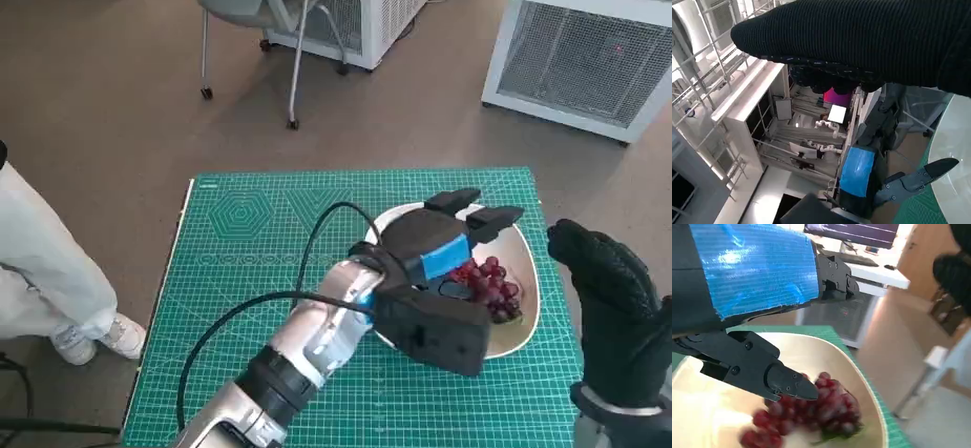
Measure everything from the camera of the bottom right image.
**I want to know how far the plate @ (812, 350) is from the camera.**
31.6cm

**Does the spot at (863, 330) sit beyond the 200cm mark from the camera? Return a boolean.**
false

**how about the grapes @ (826, 408), is it farther than 50cm from the camera
Return a boolean.**
false

**Checking: how far is the spot at (824, 350) from my camera right now?**
31.2cm

